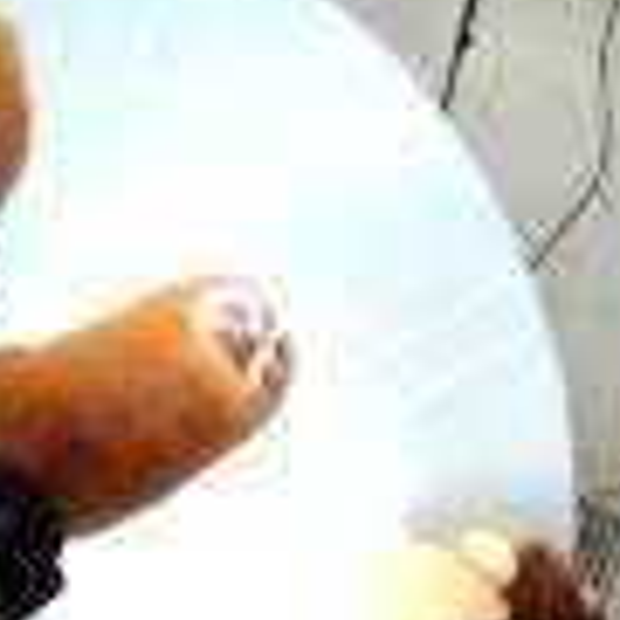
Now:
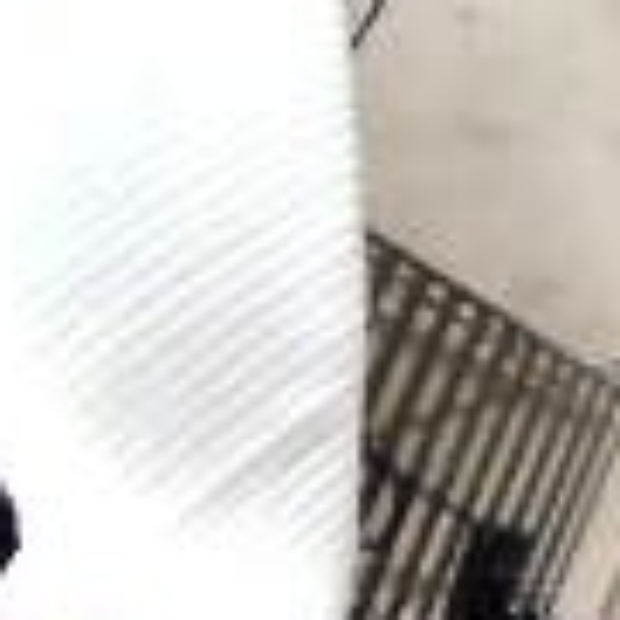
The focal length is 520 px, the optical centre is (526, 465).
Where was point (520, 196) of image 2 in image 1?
hidden
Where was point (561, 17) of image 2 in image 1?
[569, 208]
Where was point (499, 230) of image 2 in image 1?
hidden
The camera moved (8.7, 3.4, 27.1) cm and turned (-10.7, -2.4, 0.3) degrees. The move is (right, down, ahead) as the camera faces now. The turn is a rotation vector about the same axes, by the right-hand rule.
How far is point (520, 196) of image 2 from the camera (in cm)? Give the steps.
Same point in image 1: hidden, so can't triangulate
Estimated depth ≈ 93.7 cm
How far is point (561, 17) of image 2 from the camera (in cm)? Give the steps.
Same point in image 1: (569, 208)
Lens distortion: too large to triangulate
Estimated depth ≈ 89.0 cm
